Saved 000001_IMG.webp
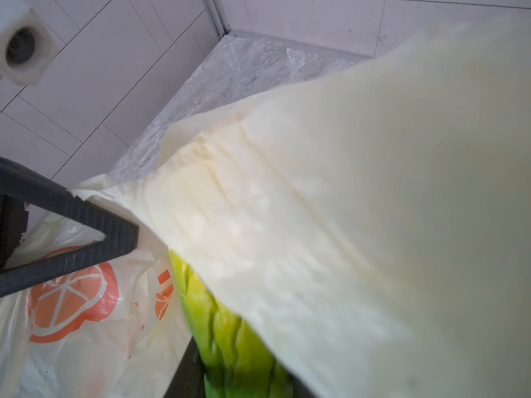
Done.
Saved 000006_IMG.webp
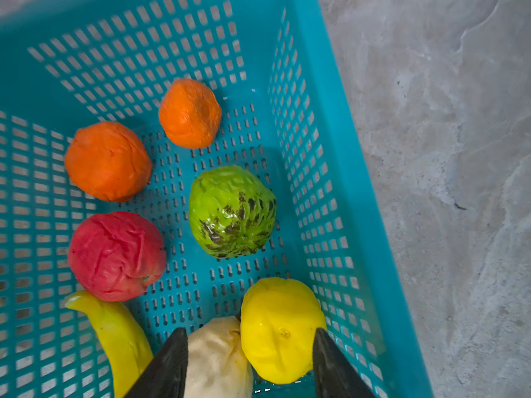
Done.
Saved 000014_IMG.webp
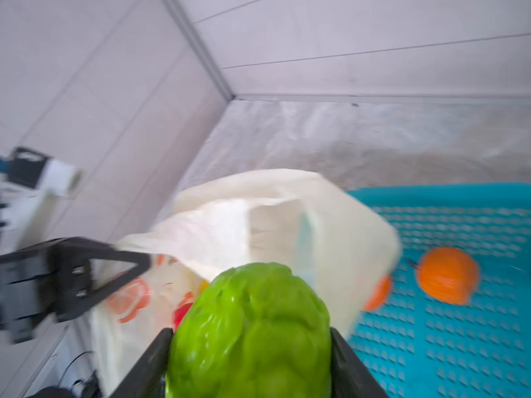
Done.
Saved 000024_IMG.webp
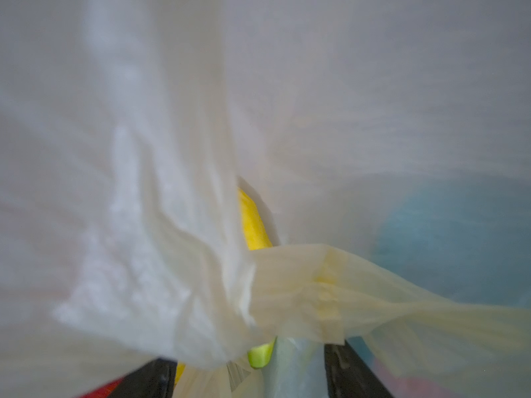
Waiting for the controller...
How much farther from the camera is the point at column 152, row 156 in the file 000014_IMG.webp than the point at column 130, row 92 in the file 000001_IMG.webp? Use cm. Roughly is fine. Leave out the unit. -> 11
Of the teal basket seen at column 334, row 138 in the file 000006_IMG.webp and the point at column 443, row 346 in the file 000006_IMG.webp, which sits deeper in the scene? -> point at column 443, row 346 in the file 000006_IMG.webp
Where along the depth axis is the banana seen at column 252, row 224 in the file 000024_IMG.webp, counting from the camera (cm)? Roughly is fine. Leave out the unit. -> 21
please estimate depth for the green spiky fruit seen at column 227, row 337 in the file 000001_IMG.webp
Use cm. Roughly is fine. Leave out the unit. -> 7
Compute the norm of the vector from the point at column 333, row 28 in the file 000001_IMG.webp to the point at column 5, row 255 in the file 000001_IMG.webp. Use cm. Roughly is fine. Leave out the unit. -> 51
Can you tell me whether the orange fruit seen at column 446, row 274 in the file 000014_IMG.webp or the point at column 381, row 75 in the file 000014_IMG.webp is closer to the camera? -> orange fruit seen at column 446, row 274 in the file 000014_IMG.webp
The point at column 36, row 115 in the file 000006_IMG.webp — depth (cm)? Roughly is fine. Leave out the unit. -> 19
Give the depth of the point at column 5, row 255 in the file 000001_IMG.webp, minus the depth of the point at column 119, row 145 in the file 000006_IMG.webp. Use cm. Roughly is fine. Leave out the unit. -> -9
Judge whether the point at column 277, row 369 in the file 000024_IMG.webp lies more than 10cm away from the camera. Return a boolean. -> true
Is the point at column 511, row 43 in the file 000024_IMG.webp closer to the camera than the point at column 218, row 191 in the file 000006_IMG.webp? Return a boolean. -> false
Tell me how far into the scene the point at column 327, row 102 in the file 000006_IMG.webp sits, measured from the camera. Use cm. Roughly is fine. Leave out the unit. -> 13
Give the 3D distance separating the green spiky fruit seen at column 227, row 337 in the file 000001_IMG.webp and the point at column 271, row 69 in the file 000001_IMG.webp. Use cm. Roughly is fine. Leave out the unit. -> 52
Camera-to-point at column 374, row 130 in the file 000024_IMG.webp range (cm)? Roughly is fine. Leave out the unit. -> 23
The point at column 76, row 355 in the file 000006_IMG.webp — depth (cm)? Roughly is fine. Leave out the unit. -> 18
